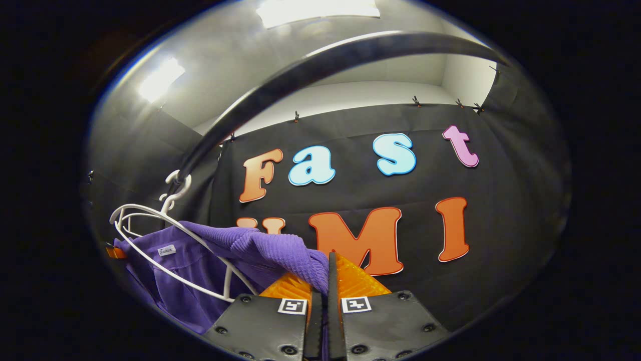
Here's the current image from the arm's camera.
Comparing how far the spot at [293, 126] and the spot at [382, 110] are from the camera, the farther is the spot at [293, 126].
The vector from the spot at [356, 257] to the spot at [382, 110] has a length of 92.4 centimetres.
Comparing how far the spot at [364, 123] and the spot at [356, 257] are from the camera, the farther is the spot at [364, 123].
In the real scene, the spot at [364, 123] and the spot at [364, 233] are separated by 66.3 centimetres, point to point.
